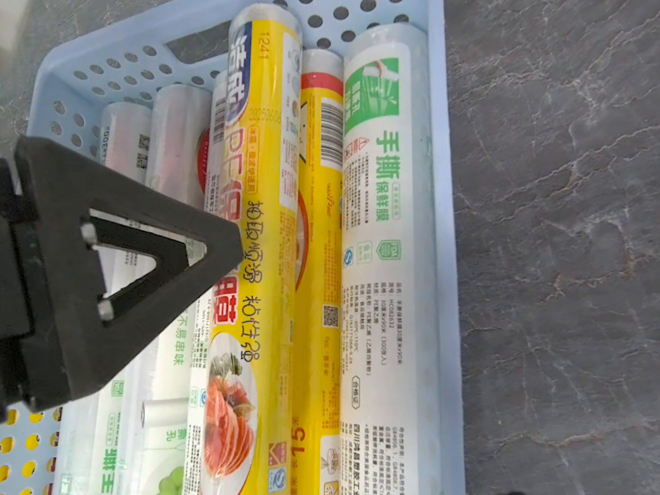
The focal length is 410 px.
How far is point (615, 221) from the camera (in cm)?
20.2
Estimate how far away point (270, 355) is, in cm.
18.5
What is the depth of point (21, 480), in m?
0.248
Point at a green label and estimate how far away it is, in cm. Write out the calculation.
Pixel: (372, 86)
Edges: (345, 95), (399, 93)
Apparent size = √((399 - 345)² + (95 - 93)²) = 54 px
Actual size ≈ 3.0 cm
Distance = focal length × actual size / apparent size = 410 × 3.0 / 54 = 22.8 cm
